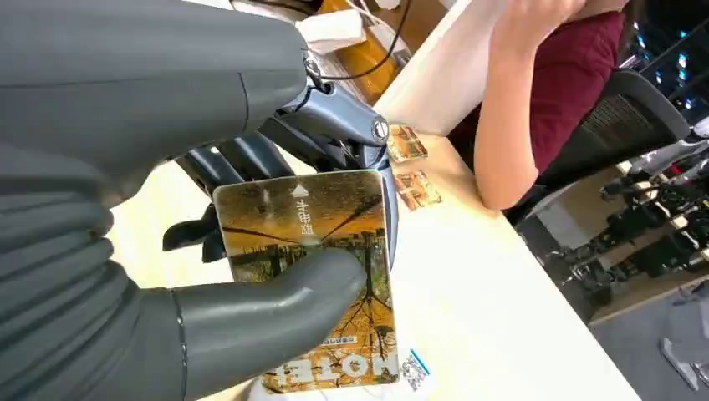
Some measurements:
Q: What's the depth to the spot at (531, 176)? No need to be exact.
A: 19 inches
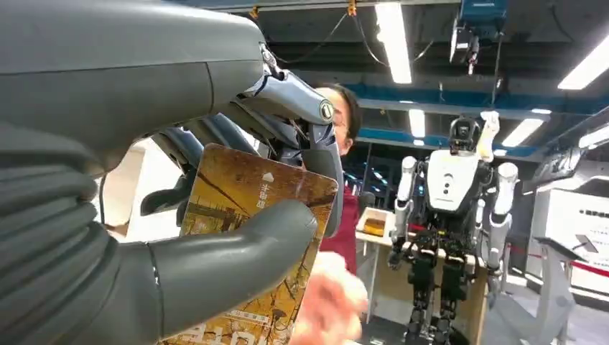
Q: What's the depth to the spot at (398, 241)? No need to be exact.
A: 82 inches
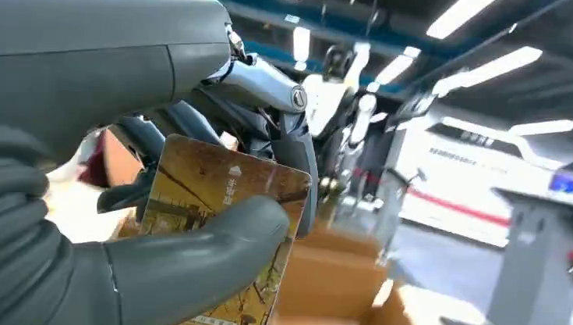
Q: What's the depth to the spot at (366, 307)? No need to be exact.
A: 11 inches
